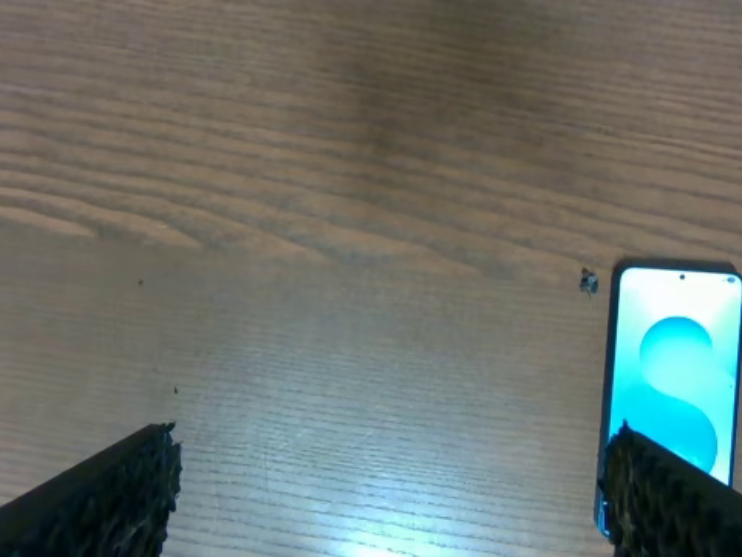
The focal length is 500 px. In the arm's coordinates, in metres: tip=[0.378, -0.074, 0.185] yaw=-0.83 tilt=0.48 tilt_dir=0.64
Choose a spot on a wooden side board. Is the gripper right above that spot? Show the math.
Wooden side board: at (379, 395)
Where the gripper would land: (373, 346)
Gap right in the picture ≈ 0.004 m
Gap up in the picture ≈ -0.028 m
Picture right, in the arm's axes = (cos(yaw), sin(yaw)) = (cos(-0.83), sin(-0.83)) = (0.675, -0.738)
Picture up, in the arm's axes = (-sin(yaw), cos(yaw)) = (0.738, 0.675)
Move = gap right × picture right + gap up × picture up = 0.004 × (0.675, -0.738) + (-0.028) × (0.738, 0.675) = (-0.018, -0.022) m
Target = tip + move = (0.378, -0.074) + (-0.018, -0.022) = (0.360, -0.096) m
Length of the move = √((-0.018)² + (-0.022)²) = 0.028 m
Lined up (within 0.02 m)? 0.028 ≥ 0.02, so no
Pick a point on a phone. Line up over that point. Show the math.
Phone: at (677, 299)
Where the gripper would land: (373, 346)
Gap right in the picture ≈ 0.172 m
Gap up in the picture ≈ 0.028 m
Picture right, in the arm's axes = (cos(yaw), sin(yaw)) = (cos(-0.83), sin(-0.83)) = (0.675, -0.738)
Picture up, in the arm's axes = (-sin(yaw), cos(yaw)) = (0.738, 0.675)
Move = gap right × picture right + gap up × picture up = 0.172 × (0.675, -0.738) + 0.028 × (0.738, 0.675) = (0.137, -0.108) m
Target = tip + move = (0.378, -0.074) + (0.137, -0.108) = (0.515, -0.182) m
Length of the move = √(0.137² + (-0.108)²) = 0.174 m
Lined up before moving (within 0.02 m)? 0.174 ≥ 0.02, so no
